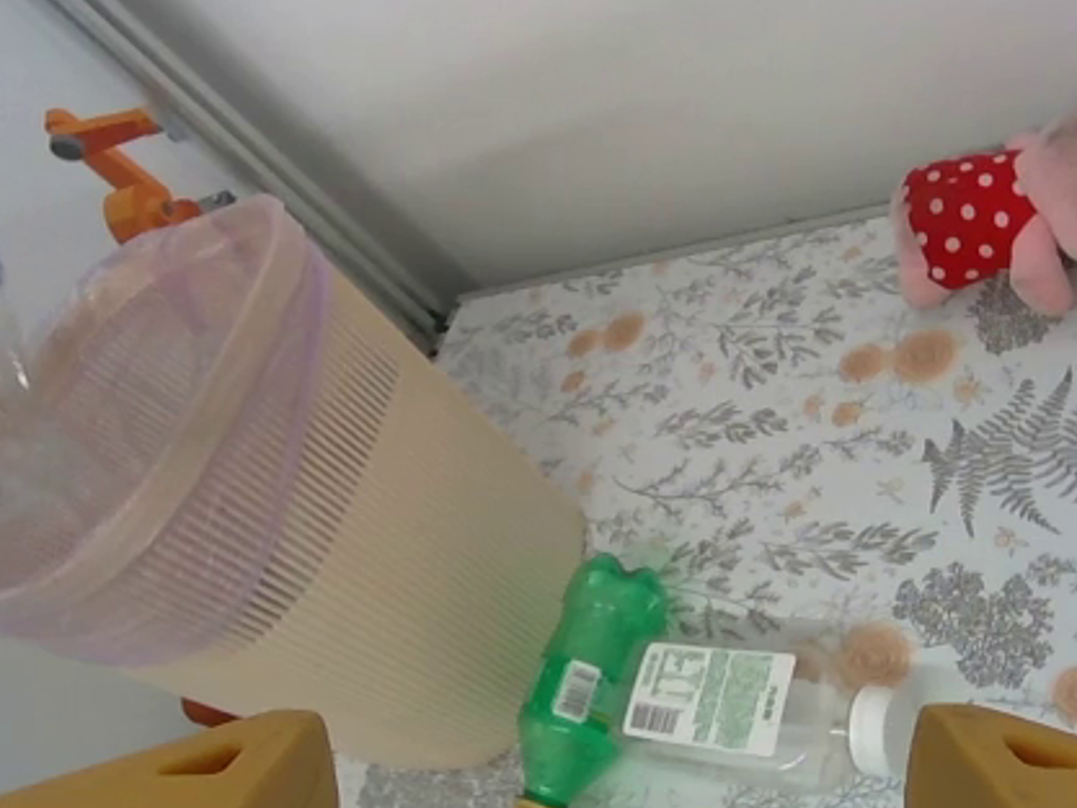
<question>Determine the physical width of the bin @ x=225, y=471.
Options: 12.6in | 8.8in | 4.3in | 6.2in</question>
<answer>8.8in</answer>
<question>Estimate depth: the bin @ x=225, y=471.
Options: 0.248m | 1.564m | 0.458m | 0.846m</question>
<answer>0.458m</answer>
